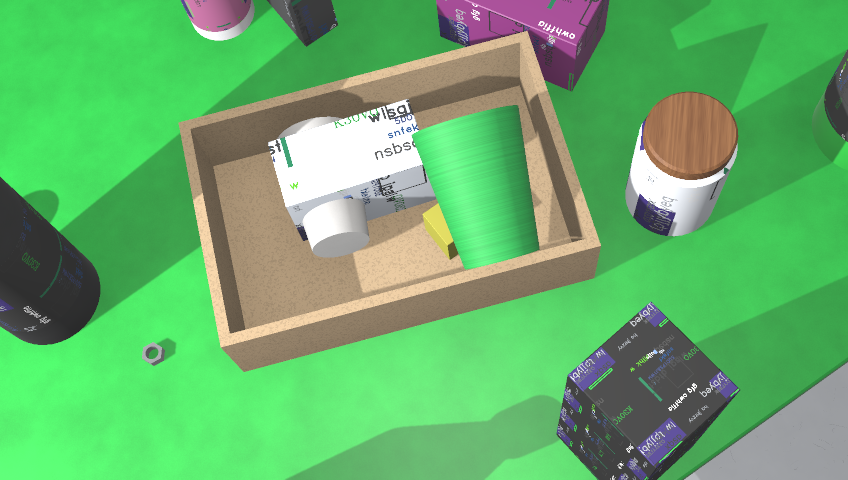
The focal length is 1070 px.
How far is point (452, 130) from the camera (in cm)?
78.7
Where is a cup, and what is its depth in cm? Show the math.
Location: (482, 184)
Opposite edges: (463, 116), (503, 260)
Apparent size = √((503 − 463)² + (260 − 116)²) = 149 px
Real size ≈ 11.2 cm
Distance from the camera = focal length × real size ÷ apparent size = 1070 × 11.2 ÷ 149 = 80.4 cm
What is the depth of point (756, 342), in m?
0.85
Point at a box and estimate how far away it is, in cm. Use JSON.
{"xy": [641, 400], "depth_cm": 65.3}
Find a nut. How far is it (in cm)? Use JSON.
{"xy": [149, 349], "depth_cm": 88.7}
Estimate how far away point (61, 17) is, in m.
1.02
